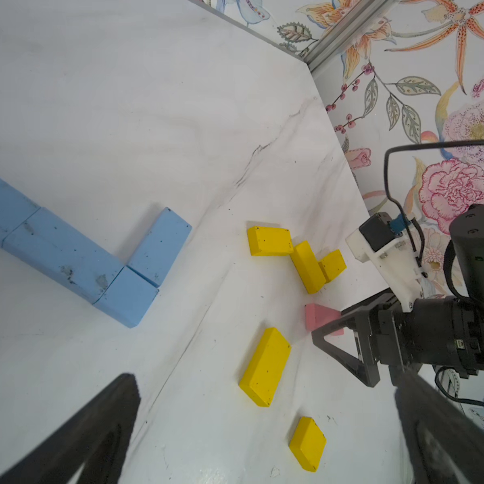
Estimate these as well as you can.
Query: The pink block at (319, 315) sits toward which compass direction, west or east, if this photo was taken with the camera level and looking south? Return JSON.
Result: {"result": "west"}
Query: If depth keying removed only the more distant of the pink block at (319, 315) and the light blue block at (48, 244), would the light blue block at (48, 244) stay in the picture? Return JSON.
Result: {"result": "yes"}
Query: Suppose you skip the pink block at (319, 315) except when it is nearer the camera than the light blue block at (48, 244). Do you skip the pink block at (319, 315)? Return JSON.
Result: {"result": "yes"}
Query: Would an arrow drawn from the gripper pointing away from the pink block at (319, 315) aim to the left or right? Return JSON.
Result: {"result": "left"}
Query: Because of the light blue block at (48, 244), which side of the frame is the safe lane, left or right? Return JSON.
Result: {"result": "right"}
